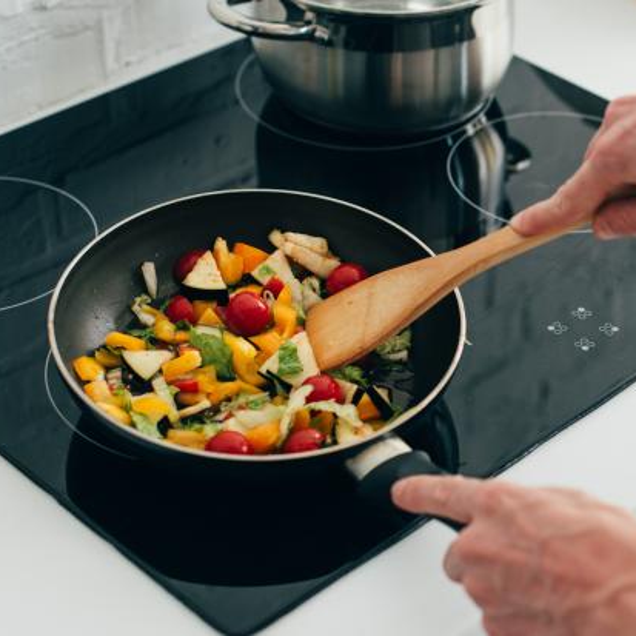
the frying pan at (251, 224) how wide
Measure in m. About 0.250 metres, judging by the image.
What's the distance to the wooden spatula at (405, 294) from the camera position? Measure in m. The camera is 1.326 metres from the wooden spatula at (405, 294).
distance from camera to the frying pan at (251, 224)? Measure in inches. It's 56.2 inches away.
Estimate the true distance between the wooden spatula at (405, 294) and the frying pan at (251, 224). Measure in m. roughly 0.153 metres
